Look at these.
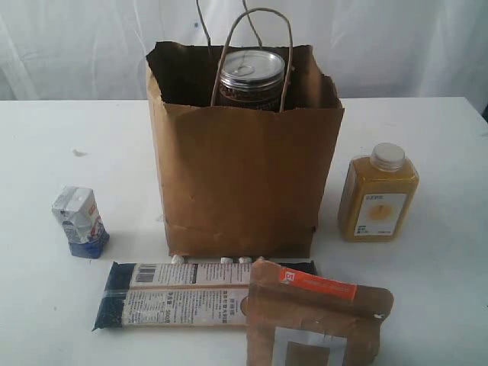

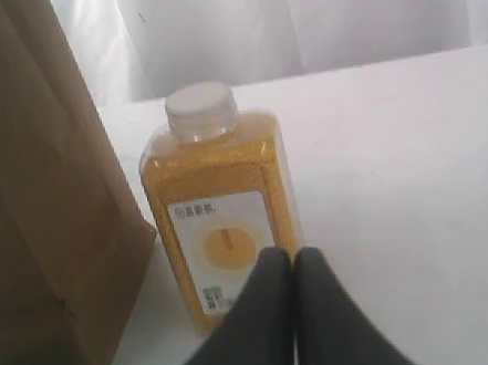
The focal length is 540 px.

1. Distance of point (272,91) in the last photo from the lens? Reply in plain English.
About 71.0 cm.
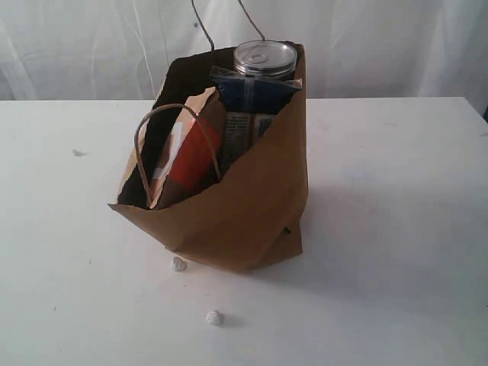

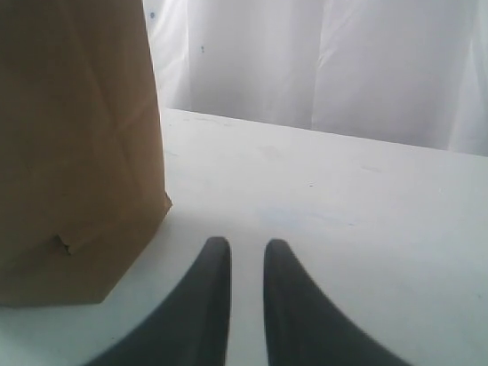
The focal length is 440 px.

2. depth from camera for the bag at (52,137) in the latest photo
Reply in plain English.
That's 32.1 cm.
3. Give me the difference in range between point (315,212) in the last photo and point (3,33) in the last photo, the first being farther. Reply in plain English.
About 24.7 cm.
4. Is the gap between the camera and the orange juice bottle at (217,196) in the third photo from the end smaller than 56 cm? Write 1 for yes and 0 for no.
1
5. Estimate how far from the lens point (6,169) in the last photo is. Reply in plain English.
Depth: 30.9 cm.
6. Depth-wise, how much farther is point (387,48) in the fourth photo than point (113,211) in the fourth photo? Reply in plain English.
Approximately 34.6 cm.
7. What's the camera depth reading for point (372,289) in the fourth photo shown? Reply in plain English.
40.7 cm.
